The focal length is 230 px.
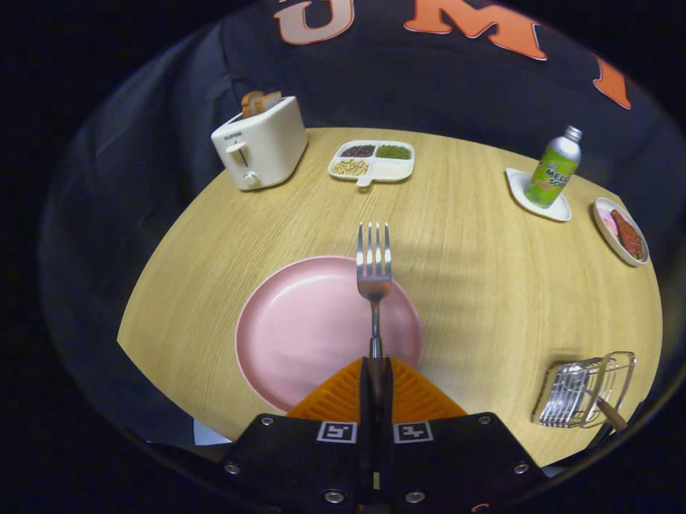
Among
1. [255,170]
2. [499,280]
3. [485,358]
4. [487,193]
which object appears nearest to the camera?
[485,358]

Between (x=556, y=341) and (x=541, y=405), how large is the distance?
0.098m

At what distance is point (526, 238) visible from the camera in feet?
0.921

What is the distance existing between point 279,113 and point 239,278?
0.347 m

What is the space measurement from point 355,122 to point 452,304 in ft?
2.315

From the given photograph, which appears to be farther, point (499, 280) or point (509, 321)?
point (499, 280)

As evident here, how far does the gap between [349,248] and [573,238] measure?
39.4cm

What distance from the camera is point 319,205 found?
1.294ft

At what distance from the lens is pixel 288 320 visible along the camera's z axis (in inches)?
10.41

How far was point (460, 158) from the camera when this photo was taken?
43.5cm

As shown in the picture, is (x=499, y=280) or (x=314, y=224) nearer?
(x=499, y=280)

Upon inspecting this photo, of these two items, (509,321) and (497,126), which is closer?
(509,321)

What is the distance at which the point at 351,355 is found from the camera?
0.764 ft

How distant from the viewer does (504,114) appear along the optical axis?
392 mm

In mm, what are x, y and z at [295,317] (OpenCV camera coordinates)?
(-58, 81, 266)

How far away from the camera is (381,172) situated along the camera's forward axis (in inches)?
16.12

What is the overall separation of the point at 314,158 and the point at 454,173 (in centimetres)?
31.7

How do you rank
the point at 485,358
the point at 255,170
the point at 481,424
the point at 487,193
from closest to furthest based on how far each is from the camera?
the point at 481,424, the point at 485,358, the point at 487,193, the point at 255,170

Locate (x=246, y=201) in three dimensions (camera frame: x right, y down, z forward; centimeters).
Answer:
(-20.0, -12.8, 43.7)

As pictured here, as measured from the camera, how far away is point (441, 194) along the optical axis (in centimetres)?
36.6

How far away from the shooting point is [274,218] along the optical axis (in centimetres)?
39.3

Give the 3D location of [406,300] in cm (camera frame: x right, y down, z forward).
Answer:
(6.7, 5.3, 23.8)

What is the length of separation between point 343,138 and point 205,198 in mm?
393
